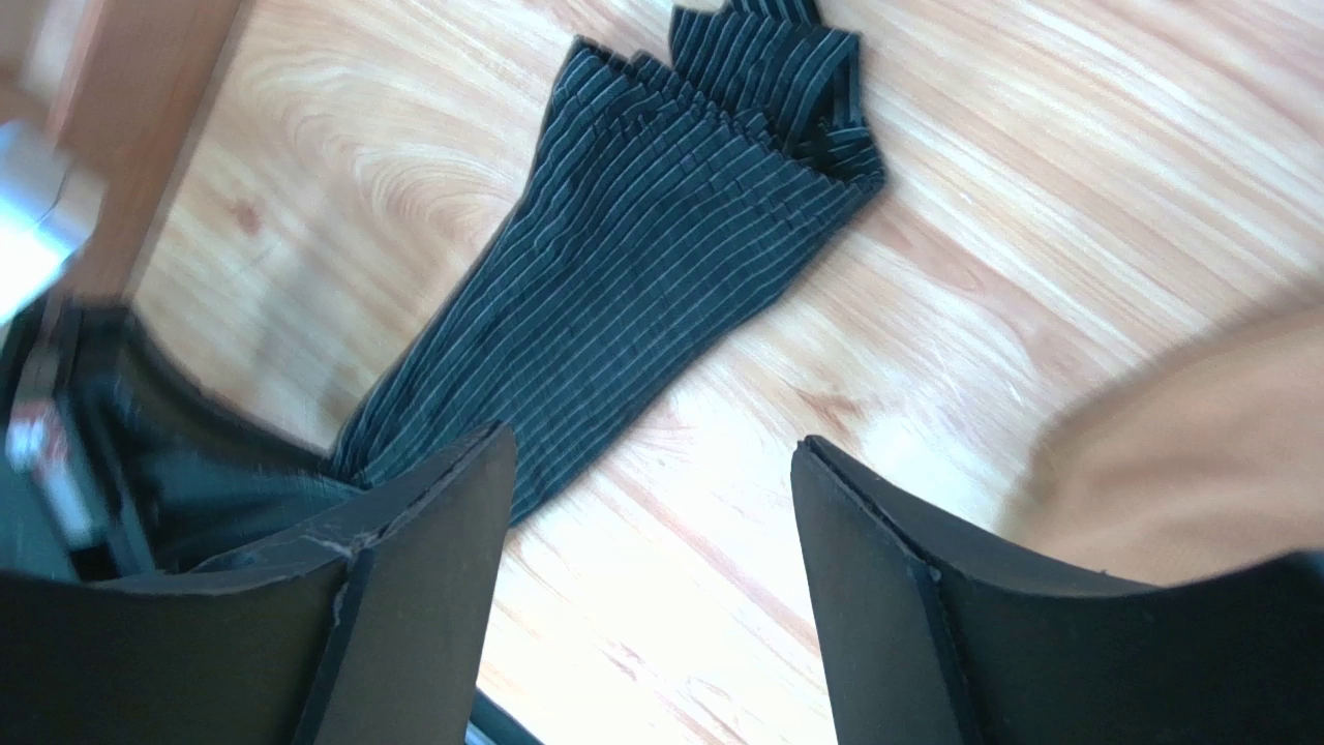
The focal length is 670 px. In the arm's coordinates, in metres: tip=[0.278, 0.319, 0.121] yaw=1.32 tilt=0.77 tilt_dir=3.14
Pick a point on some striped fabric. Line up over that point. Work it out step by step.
Striped fabric: pixel (710, 161)
Going straight down, the gripper lands at: (721, 377)
Gap right in the picture ≈ -0.003 m
Gap up in the picture ≈ 0.078 m
Picture right, in the arm's axes = (cos(yaw), sin(yaw)) = (cos(1.32), sin(1.32)) = (0.248, 0.969)
Picture up, in the arm's axes = (-sin(yaw), cos(yaw)) = (-0.969, 0.248)
Move = gap right × picture right + gap up × picture up = -0.003 × (0.248, 0.969) + 0.078 × (-0.969, 0.248) = (-0.076, 0.016) m
New position = tip + move = (0.278, 0.319) + (-0.076, 0.016) = (0.202, 0.335) m
Length of the move = √((-0.076)² + 0.016²) = 0.078 m
Lined up already (within 0.02 m)? 0.078 ≥ 0.02, so no
